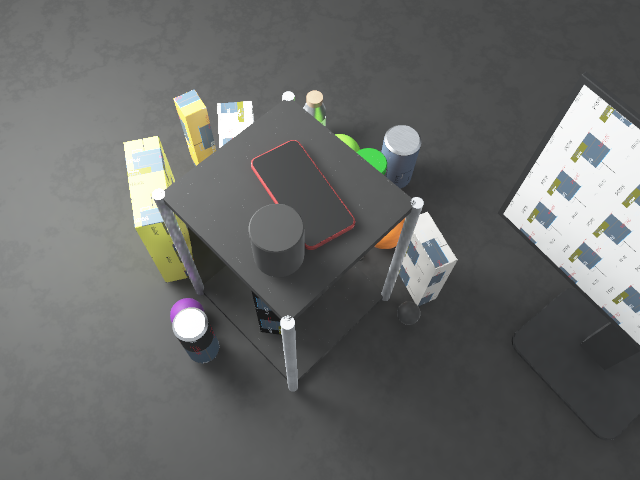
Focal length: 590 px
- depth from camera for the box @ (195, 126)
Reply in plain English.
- Around 100.0 cm.
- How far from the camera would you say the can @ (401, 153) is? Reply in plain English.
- About 103.5 cm.
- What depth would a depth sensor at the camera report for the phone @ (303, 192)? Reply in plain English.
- Approximately 73.9 cm.
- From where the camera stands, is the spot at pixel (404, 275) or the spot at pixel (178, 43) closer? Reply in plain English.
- The nearer one is the spot at pixel (404, 275).
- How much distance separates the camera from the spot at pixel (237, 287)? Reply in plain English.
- Roughly 103.1 cm from the viewpoint.
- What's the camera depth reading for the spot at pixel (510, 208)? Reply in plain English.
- It's 92.4 cm away.
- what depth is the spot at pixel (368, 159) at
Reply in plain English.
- Roughly 101.8 cm.
